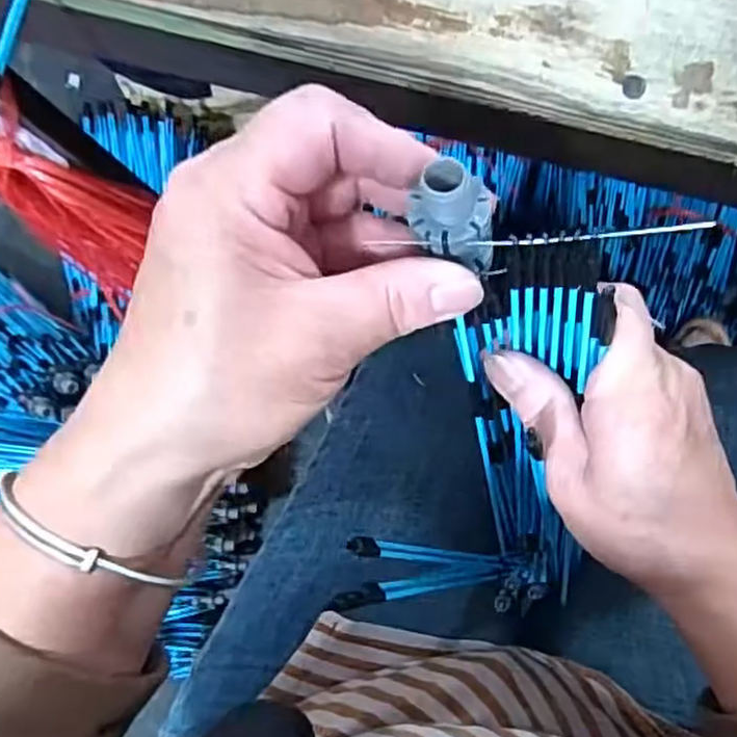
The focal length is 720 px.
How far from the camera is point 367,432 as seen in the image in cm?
41.7

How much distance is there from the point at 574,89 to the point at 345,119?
113 mm

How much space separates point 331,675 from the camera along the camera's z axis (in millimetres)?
365

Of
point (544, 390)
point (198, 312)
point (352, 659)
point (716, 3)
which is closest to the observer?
point (198, 312)

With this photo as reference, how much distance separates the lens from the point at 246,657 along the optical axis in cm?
38.6

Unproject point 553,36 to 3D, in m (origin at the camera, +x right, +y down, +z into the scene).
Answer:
(0.070, -0.118, 0.275)

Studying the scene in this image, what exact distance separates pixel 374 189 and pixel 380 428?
8.15 inches

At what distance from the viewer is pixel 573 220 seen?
0.771 meters

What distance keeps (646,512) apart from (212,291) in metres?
0.141

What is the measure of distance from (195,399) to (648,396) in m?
0.131

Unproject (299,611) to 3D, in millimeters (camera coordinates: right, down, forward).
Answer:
(-36, 133, 388)

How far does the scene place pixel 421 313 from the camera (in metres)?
0.213

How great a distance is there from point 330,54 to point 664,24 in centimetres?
12.2

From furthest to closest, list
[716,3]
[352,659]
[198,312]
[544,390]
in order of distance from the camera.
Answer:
[352,659]
[716,3]
[544,390]
[198,312]

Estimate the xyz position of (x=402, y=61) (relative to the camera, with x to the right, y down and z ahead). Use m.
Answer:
(0.016, -0.108, 0.283)

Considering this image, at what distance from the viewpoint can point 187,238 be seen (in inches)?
7.84

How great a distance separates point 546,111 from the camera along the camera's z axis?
278 mm

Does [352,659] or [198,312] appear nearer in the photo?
[198,312]

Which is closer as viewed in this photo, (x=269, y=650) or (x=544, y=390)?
(x=544, y=390)

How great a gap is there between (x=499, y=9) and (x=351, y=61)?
5.7 cm

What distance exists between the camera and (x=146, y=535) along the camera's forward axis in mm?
221

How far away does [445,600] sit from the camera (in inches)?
15.18
